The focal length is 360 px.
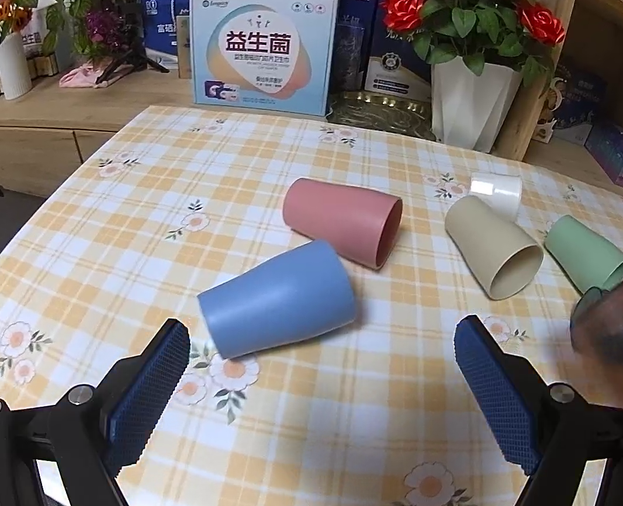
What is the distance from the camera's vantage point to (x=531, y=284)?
1.147 feet

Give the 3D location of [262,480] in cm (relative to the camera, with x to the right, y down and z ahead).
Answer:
(-3.4, 15.4, 20.6)

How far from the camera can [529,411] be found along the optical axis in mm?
67

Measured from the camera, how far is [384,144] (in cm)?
54.0

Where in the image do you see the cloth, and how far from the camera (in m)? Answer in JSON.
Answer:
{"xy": [264, 445], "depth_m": 0.225}

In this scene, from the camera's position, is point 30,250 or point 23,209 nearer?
point 30,250

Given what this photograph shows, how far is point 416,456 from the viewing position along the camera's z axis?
224 millimetres

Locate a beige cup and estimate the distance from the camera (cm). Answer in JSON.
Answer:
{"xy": [492, 243], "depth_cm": 31.2}

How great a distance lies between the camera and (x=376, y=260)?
1.049 ft

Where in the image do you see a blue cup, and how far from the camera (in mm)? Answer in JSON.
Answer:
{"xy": [279, 299], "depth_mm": 247}

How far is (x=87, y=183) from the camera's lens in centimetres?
40.9

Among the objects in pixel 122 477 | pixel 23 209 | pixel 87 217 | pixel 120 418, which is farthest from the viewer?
pixel 23 209

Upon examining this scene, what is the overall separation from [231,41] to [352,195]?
1.469ft

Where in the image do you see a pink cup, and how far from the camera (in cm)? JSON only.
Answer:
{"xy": [340, 220], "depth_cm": 32.1}

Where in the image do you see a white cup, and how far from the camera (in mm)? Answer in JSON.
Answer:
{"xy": [498, 191], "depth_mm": 390}

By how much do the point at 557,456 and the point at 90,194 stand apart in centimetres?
48.7

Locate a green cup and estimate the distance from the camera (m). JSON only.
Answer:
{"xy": [585, 252], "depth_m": 0.321}

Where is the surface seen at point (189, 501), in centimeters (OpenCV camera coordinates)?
(-8.1, 16.8, 18.8)

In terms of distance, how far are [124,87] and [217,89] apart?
12.06 inches

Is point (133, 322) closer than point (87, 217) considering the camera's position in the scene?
Yes

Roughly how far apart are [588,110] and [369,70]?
59.6cm

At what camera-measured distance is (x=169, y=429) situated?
0.223m

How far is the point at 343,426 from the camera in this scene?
0.788 feet
